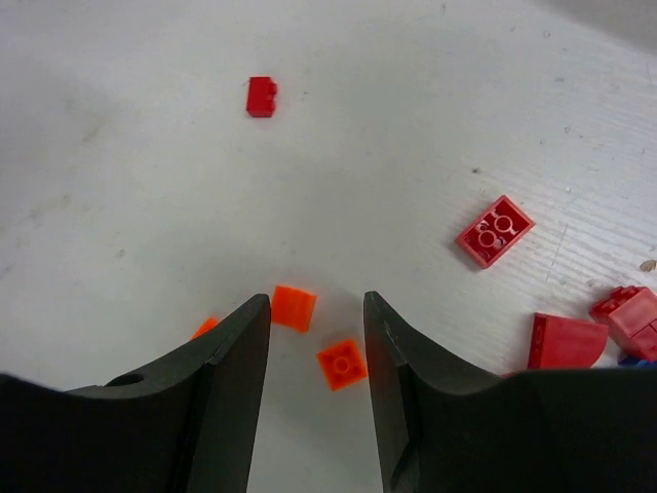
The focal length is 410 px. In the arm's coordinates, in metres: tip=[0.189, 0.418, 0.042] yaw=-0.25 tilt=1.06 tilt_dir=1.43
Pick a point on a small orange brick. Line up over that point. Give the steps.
Small orange brick: at (293, 305)
Where the gripper would land: (327, 303)
Offset right in the image ≈ -0.013 m
Offset up in the image ≈ -0.001 m
Image right, in the arm's axes = (cos(yaw), sin(yaw)) = (cos(-0.25), sin(-0.25)) = (0.969, -0.247)
Image up, in the arm's axes = (-sin(yaw), cos(yaw)) = (0.247, 0.969)
Move = offset right · image right + offset up · image up = -0.013 · (0.969, -0.247) + (-0.001) · (0.247, 0.969) = (-0.013, 0.002) m
Goal = tip + move = (0.189, 0.418) + (-0.013, 0.002) = (0.176, 0.420) m
Length of the move = √((-0.013)² + 0.002²) = 0.013 m
Lined up before moving (within 0.02 m)? 0.013 < 0.02, so yes
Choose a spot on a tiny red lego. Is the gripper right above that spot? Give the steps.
Tiny red lego: at (503, 223)
Where the gripper would land: (327, 303)
Offset right in the image ≈ 0.069 m
Offset up in the image ≈ 0.027 m
Image right, in the arm's axes = (cos(yaw), sin(yaw)) = (cos(-0.25), sin(-0.25)) = (0.969, -0.247)
Image up, in the arm's axes = (-sin(yaw), cos(yaw)) = (0.247, 0.969)
Move = offset right · image right + offset up · image up = 0.069 · (0.969, -0.247) + 0.027 · (0.247, 0.969) = (0.074, 0.009) m
Goal = tip + move = (0.189, 0.418) + (0.074, 0.009) = (0.263, 0.427) m
Length of the move = √(0.074² + 0.009²) = 0.075 m
Lined up (within 0.02 m)? 0.075 ≥ 0.02, so no
